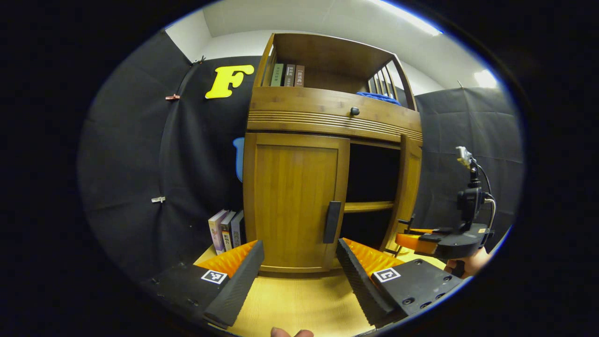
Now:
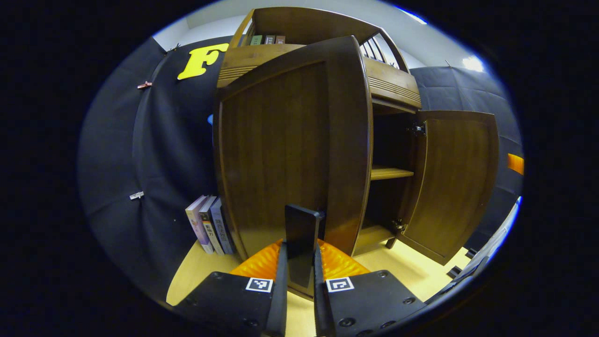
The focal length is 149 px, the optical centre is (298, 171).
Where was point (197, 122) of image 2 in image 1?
[223, 143]
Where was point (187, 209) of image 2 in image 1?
[210, 220]
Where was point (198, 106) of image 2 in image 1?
[224, 128]
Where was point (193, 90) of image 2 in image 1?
[221, 112]
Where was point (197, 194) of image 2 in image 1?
[218, 208]
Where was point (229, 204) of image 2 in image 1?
[251, 221]
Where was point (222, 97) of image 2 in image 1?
[250, 136]
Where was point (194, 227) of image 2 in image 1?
[213, 235]
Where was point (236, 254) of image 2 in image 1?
hidden
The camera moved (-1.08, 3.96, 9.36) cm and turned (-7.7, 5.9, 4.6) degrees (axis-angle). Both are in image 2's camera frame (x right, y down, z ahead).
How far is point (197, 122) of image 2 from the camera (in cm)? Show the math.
Same point in image 1: (223, 143)
Lens distortion: too large to triangulate
Depth ≈ 59.8 cm
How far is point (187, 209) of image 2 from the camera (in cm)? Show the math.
Same point in image 1: (210, 220)
Lens distortion: too large to triangulate
Depth ≈ 40.4 cm
